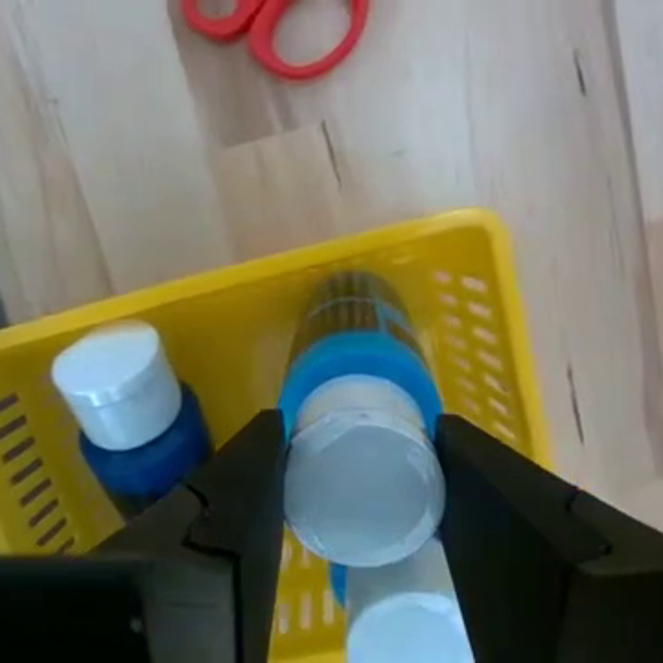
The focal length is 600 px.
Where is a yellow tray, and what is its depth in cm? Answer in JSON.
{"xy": [223, 314], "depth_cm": 20.2}
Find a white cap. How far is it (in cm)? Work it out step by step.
Location: (113, 376)
Edges: (93, 332), (147, 440)
Apparent size = √((147 − 93)² + (440 − 332)²) = 121 px
True size ≈ 3.1 cm
Distance = focal length × true size ÷ apparent size = 600 × 3.1 ÷ 121 = 15.4 cm
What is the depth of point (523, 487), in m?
0.074
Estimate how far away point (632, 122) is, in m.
0.186
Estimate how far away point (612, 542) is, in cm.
6.1
